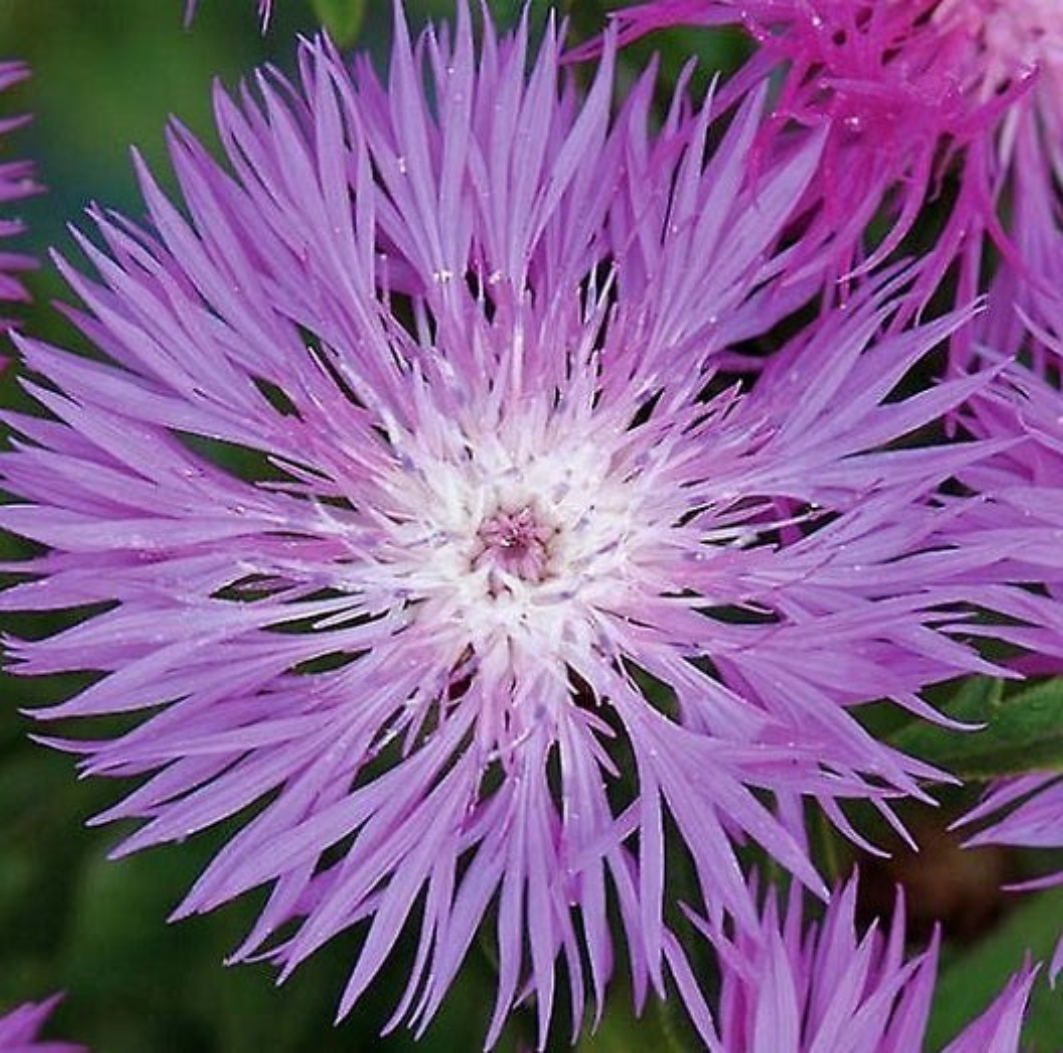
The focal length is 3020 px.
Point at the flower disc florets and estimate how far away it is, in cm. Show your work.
Location: (518, 530)
Endpoints: (385, 536), (667, 524)
Size in the image = sqrt((667 - 385)**2 + (536 - 524)**2) = 282 px
Physical size ~ 1.7 cm
Distance = focal length * physical size / size in the image = 3020 * 1.7 / 282 = 18.2 cm
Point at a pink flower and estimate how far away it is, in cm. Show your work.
Location: (842, 989)
Endpoints: (725, 973), (1023, 1009)
Size in the image = sqrt((1023 - 725)**2 + (1009 - 973)**2) = 300 px
Physical size ~ 1.8 cm
Distance = focal length * physical size / size in the image = 3020 * 1.8 / 300 = 18.1 cm
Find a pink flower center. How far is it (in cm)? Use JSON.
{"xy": [516, 544], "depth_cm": 18.5}
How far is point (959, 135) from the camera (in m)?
0.19
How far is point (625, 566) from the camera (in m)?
0.18
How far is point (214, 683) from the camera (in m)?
0.18
